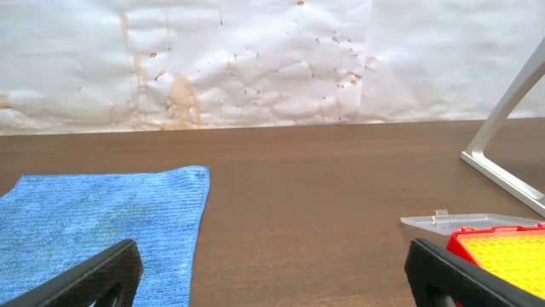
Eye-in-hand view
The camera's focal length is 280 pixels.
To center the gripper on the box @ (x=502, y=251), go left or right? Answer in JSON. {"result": "right"}
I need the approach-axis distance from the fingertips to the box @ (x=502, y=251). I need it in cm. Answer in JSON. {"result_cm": 12.7}
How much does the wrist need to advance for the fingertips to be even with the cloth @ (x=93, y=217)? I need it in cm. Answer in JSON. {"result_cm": 20.2}
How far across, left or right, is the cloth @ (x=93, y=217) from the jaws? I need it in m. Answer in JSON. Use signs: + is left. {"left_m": 0.244}
